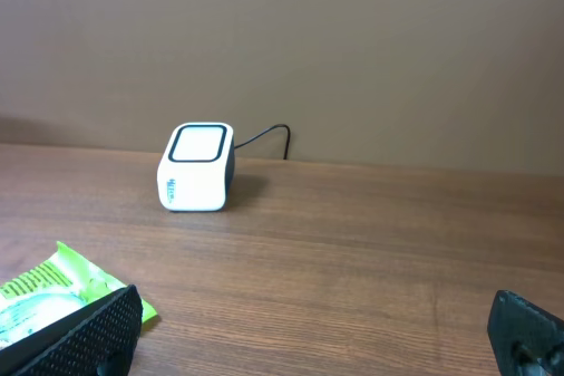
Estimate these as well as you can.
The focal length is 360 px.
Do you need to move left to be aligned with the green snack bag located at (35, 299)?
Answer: yes
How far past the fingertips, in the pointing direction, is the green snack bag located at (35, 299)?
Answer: 141 millimetres
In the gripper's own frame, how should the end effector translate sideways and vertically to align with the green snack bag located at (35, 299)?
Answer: 221 millimetres to the left, then 135 millimetres down
